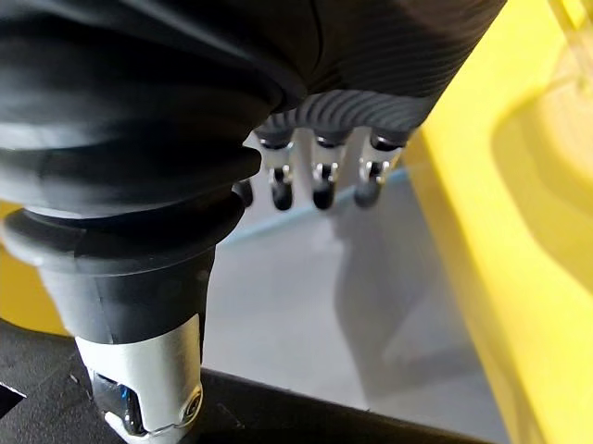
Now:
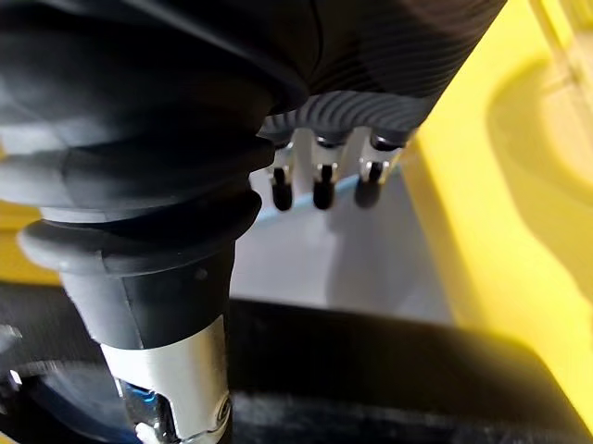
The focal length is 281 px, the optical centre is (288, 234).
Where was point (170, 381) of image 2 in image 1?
moved
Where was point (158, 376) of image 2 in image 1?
moved
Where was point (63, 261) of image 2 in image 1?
moved
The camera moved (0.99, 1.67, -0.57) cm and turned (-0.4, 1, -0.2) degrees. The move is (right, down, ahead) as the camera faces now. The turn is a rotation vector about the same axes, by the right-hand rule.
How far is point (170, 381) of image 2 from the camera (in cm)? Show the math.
Same point in image 1: it moved, so can't triangulate
Depth ~ 8.7 cm
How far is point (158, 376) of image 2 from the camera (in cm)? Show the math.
Same point in image 1: it moved, so can't triangulate
Depth ~ 8.5 cm
